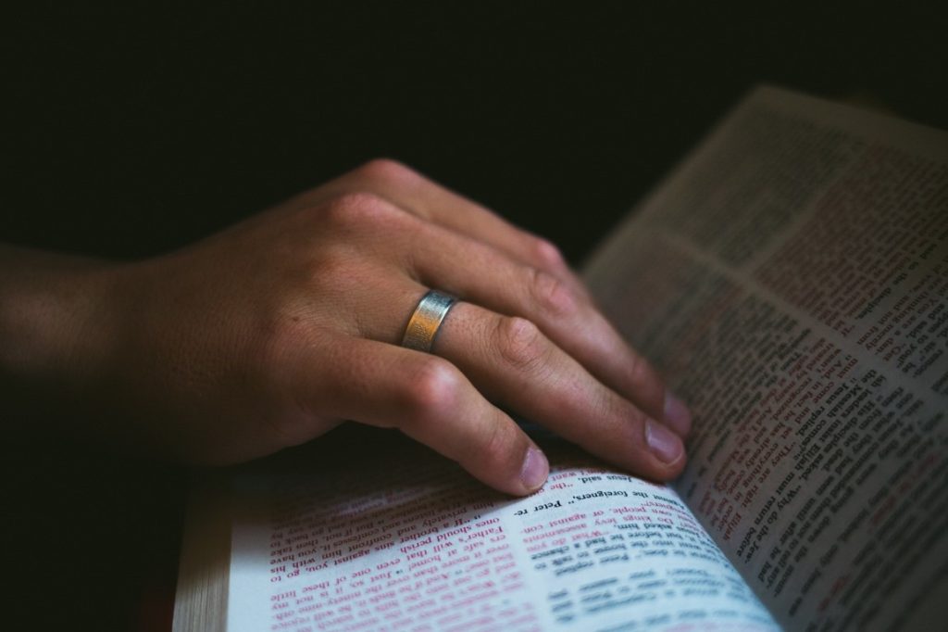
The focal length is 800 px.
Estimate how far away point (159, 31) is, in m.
0.336
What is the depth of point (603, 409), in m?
0.240
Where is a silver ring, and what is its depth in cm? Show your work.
Location: (427, 321)
Endpoints: (410, 348), (442, 293)
Size in pixels = sqrt((442 - 410)**2 + (348 - 293)**2) = 64 px
Real size ~ 1.9 cm
Depth = focal length * real size / size in pixels = 800 * 1.9 / 64 = 23.8 cm
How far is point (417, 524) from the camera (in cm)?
22.4
